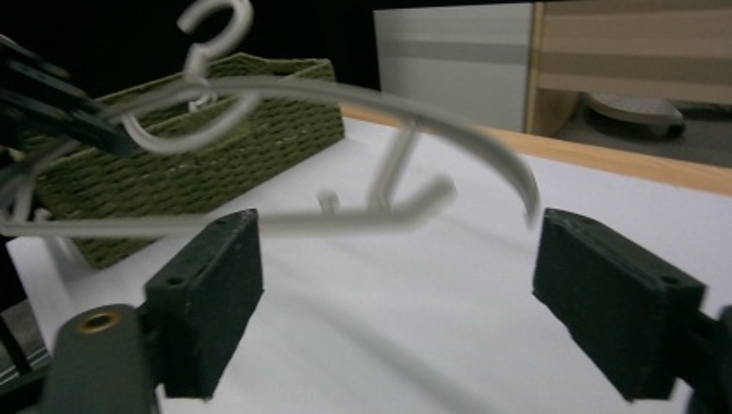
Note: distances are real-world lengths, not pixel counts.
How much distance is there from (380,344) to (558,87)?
55.59 inches

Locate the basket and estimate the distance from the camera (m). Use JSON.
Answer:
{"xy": [199, 163], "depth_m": 0.442}

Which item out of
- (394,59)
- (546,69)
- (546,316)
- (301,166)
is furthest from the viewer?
(394,59)

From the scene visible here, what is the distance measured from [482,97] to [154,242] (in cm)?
143.4

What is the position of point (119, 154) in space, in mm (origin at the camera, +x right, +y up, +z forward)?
(-188, 40, 286)

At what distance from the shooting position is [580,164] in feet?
1.50

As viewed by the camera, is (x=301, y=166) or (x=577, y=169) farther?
(x=301, y=166)

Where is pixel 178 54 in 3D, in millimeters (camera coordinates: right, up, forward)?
(-529, 432, 1056)

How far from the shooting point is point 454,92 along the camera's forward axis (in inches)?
64.03

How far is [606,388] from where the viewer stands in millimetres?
225

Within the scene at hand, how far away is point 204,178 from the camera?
452 mm

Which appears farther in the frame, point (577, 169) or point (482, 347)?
point (577, 169)

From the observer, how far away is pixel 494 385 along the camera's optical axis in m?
0.24

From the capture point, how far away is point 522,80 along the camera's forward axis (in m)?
1.43

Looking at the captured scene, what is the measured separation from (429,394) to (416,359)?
2.6 cm

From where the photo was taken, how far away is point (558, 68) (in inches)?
52.85

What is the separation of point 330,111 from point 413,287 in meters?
0.33

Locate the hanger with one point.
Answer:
(346, 95)

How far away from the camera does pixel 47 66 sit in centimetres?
27.9
